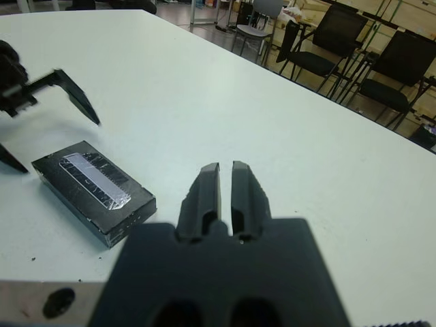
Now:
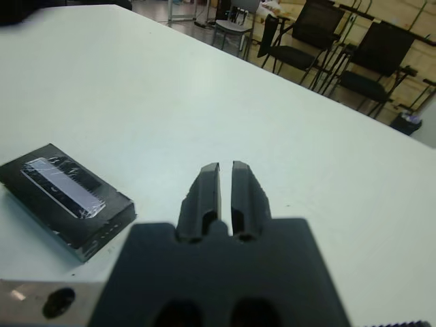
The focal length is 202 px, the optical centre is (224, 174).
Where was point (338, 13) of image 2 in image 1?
[361, 21]
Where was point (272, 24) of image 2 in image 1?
[293, 30]
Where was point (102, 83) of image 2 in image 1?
[129, 86]
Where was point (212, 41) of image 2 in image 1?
[232, 45]
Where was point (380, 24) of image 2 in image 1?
[404, 33]
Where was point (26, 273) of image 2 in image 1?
[59, 254]
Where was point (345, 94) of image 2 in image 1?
[365, 102]
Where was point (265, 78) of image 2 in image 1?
[280, 84]
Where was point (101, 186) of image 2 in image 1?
[128, 181]
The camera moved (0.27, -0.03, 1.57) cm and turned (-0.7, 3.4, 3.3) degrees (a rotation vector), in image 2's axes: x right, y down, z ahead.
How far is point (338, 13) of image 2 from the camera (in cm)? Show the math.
In image 1: (361, 21)
Lens distortion: small
With the camera's turn undone = (361, 21) rotated by (0.7, -3.4, -3.3) degrees = (337, 16)
Disparity in y = 16 - 13 = 3 px, too small to triangulate
Depth ≈ 216.6 cm
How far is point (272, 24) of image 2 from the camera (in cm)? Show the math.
In image 1: (293, 30)
Lens distortion: small
With the camera's turn undone = (293, 30) rotated by (0.7, -3.4, -3.3) degrees = (272, 25)
Disparity in y = 25 - 24 = 1 px, too small to triangulate
Depth ≈ 211.1 cm
